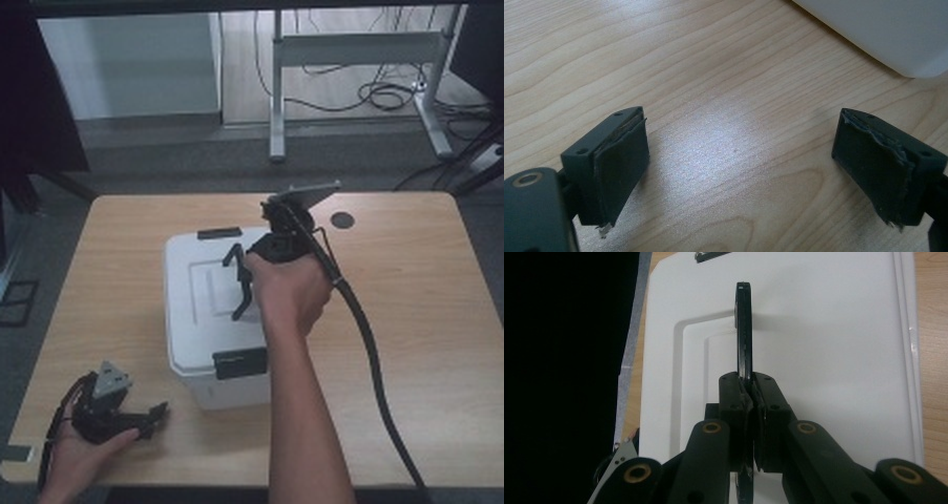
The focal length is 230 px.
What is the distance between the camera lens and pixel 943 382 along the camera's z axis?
220 millimetres

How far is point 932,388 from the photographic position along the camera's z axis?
0.733 ft

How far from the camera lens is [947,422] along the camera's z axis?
0.216 m

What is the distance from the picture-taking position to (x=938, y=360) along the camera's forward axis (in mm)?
223

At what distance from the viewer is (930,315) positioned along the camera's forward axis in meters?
0.229

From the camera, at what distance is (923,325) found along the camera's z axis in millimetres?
231

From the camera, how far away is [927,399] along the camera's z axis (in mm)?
225

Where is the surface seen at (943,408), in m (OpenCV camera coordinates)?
(0.210, 0.029, 0.219)

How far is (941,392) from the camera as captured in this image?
22.0cm

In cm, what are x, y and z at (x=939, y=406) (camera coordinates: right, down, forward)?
(20.8, 2.8, 22.0)

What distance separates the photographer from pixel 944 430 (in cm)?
21.7
